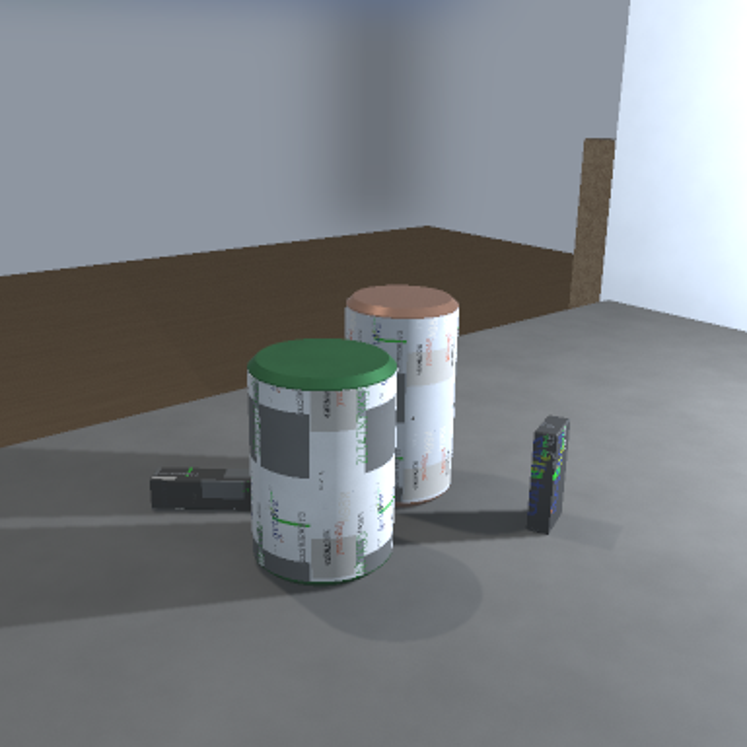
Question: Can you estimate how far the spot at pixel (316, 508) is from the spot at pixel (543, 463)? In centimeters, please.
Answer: 13cm

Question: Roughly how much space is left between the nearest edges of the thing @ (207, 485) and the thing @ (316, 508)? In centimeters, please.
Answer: 2cm

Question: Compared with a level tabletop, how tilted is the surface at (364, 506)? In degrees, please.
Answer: 90°

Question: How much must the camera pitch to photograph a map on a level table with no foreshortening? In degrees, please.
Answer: 71°

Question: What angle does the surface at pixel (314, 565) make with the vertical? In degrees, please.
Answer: 0°

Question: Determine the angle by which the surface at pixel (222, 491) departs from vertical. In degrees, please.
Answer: 3°

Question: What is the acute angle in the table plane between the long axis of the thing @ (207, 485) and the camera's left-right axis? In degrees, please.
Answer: 1°

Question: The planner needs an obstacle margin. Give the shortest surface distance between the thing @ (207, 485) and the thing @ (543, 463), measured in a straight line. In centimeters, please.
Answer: 15cm

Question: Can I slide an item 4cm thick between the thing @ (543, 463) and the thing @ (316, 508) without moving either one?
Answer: Yes

